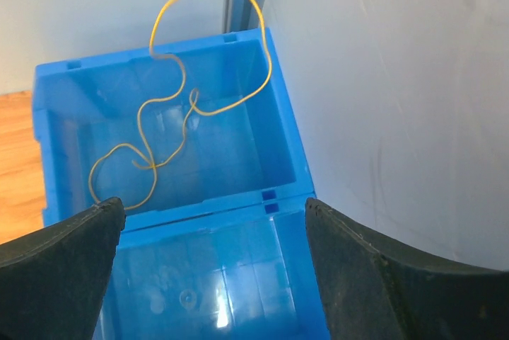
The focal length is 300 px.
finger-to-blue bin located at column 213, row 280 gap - 21 centimetres
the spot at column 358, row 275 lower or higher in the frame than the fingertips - lower
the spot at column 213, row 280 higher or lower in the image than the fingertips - lower
